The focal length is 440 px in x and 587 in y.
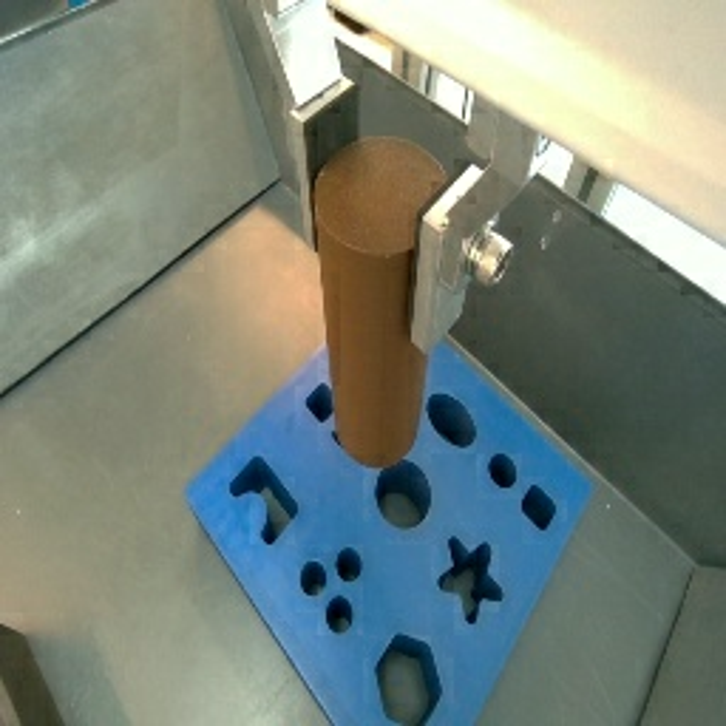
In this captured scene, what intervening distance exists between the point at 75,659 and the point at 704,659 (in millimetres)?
460

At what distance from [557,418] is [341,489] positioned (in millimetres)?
216

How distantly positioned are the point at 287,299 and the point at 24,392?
265mm

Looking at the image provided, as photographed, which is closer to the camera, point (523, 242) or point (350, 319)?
point (350, 319)

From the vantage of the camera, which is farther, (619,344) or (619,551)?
(619,551)

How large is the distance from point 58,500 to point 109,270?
18.3 cm

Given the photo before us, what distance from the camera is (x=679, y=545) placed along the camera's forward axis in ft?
1.24

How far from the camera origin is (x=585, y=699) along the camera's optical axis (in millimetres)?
329

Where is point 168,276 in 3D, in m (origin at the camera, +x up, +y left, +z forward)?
(0.072, 0.207, 0.491)

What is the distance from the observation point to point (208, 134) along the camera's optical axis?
0.52 metres

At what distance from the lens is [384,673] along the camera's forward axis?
33.1cm

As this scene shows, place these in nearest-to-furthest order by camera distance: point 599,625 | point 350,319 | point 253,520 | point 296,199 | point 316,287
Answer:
point 350,319 < point 253,520 < point 599,625 < point 316,287 < point 296,199

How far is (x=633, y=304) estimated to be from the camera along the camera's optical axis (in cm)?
31.3

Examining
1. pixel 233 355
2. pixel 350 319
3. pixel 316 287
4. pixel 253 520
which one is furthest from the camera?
pixel 316 287

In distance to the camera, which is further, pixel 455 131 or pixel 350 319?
pixel 455 131

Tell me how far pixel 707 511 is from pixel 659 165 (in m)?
0.38

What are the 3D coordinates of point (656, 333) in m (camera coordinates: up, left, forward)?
(0.016, -0.214, 0.312)

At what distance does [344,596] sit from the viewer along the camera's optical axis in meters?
0.31

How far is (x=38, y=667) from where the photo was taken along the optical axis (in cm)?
32.4

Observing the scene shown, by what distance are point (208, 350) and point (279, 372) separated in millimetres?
77

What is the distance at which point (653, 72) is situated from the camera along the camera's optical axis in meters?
0.06

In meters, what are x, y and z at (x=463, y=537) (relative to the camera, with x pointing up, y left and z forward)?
(-0.097, -0.081, 0.327)

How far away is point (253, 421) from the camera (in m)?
0.36
